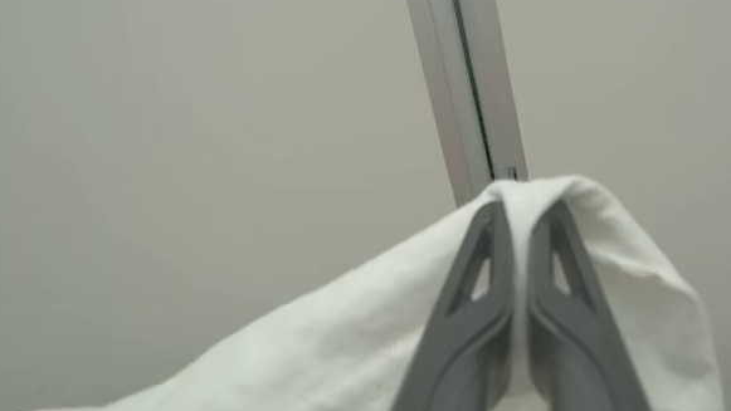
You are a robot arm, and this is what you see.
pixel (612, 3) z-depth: 18.7 inches
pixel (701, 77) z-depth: 18.4 inches
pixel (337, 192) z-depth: 24.6 inches
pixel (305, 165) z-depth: 24.7 inches
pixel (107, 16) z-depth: 25.2 inches
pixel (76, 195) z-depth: 29.0 inches
